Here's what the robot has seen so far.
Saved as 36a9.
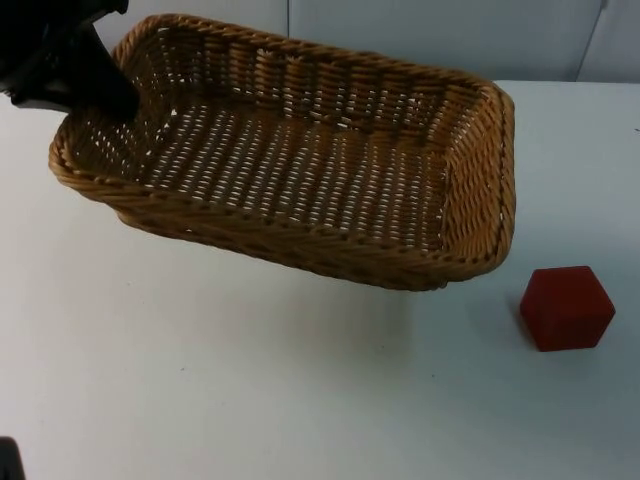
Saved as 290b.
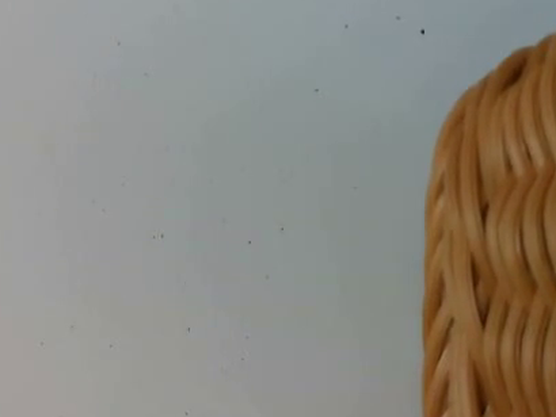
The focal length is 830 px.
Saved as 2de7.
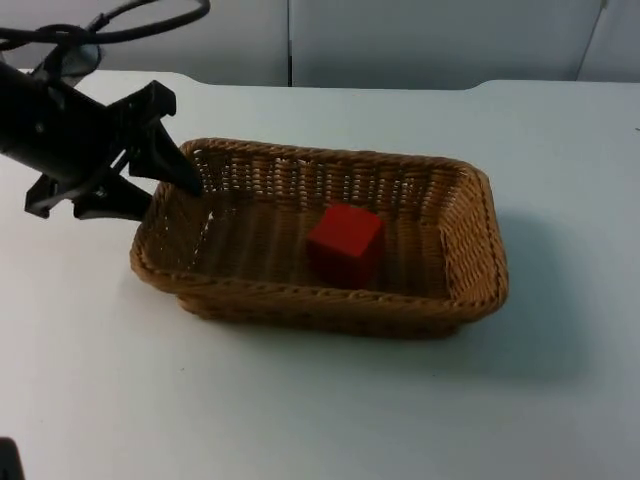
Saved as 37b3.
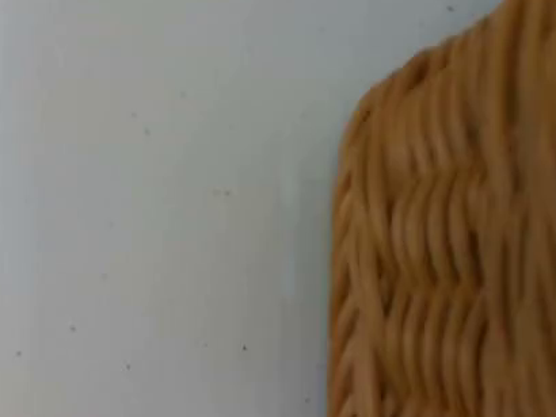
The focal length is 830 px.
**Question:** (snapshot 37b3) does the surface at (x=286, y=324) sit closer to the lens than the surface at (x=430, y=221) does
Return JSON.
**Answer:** {"result": false}

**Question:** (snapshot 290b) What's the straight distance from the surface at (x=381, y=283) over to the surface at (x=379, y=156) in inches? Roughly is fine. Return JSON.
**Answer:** {"result_in": 2}

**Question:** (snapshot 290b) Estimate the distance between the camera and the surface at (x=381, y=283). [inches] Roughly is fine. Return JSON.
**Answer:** {"result_in": 12}

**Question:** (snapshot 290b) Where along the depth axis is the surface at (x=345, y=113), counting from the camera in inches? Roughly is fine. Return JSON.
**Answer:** {"result_in": 12}

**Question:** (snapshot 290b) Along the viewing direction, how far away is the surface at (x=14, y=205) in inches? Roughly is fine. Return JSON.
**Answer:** {"result_in": 10}

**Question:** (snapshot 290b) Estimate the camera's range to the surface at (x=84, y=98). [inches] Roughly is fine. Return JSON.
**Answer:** {"result_in": 11}

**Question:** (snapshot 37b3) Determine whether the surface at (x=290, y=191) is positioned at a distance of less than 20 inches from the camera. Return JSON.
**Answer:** {"result": true}

